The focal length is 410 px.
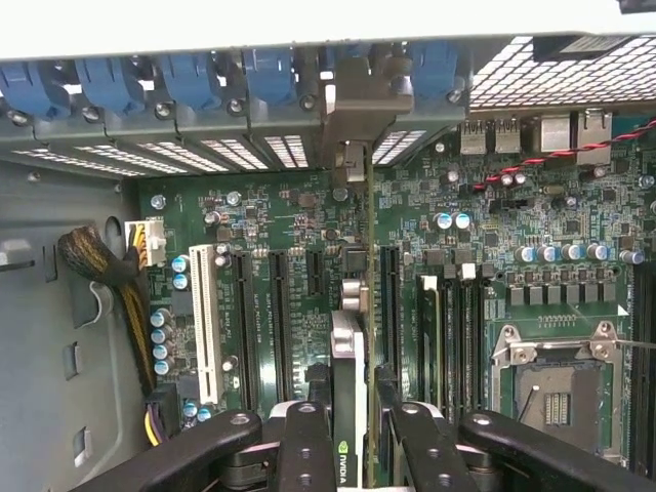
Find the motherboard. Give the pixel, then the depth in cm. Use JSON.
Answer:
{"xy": [482, 227], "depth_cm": 22.4}

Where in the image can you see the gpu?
(349,350)

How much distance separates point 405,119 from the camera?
11.5 cm

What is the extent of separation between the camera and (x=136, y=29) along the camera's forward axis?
2.77 inches

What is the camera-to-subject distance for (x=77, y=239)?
0.514ft

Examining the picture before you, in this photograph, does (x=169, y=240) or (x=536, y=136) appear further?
(x=169, y=240)

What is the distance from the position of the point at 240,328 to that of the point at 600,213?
21.2 cm

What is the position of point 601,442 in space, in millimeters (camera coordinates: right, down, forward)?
(161, 112, 234)

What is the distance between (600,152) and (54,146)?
225 mm

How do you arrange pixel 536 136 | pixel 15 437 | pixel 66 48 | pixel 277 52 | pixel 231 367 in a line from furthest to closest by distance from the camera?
pixel 231 367 > pixel 536 136 > pixel 15 437 > pixel 277 52 > pixel 66 48

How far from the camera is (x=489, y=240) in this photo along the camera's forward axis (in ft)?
0.74

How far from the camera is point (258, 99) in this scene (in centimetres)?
11.1

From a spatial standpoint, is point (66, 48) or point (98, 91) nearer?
point (66, 48)

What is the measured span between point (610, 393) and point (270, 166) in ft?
0.76

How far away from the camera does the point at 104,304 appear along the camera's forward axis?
0.18 meters

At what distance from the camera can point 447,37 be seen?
0.07 metres

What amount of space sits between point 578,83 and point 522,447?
5.43 inches

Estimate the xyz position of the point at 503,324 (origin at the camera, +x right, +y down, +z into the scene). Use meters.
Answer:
(0.101, 0.042, 0.229)

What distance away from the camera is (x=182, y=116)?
0.365ft
